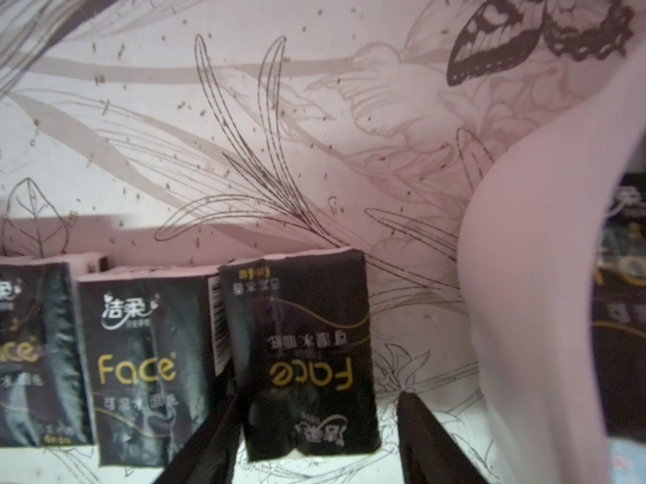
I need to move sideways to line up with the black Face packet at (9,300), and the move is 4.1 inches left.
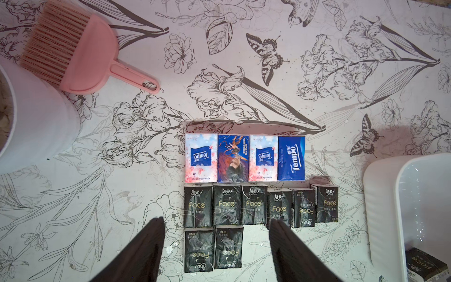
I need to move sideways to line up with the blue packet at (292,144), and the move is 4.9 inches right.
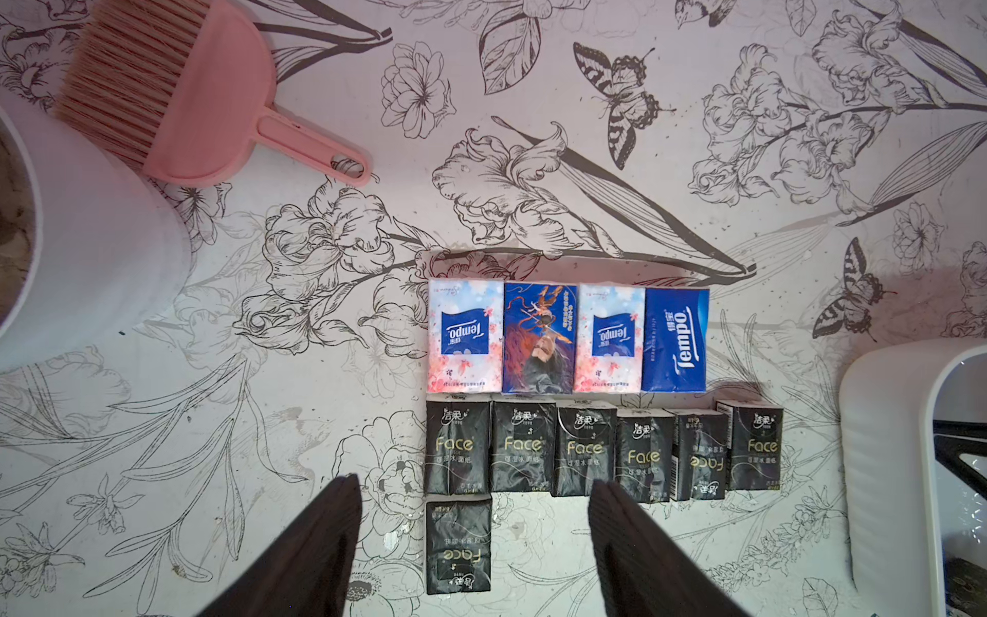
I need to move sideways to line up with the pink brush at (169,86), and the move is 8.1 inches left.
